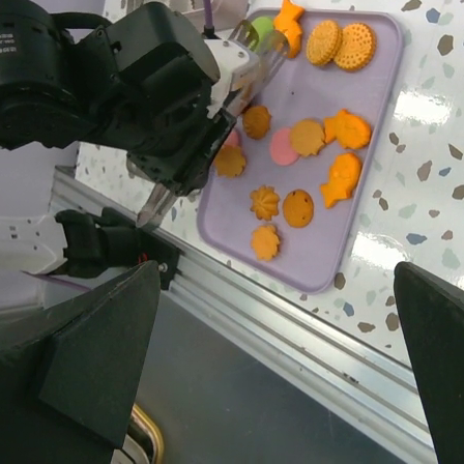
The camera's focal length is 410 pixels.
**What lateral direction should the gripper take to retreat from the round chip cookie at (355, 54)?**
left

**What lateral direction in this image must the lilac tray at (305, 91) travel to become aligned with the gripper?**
left

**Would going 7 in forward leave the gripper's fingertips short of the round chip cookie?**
yep

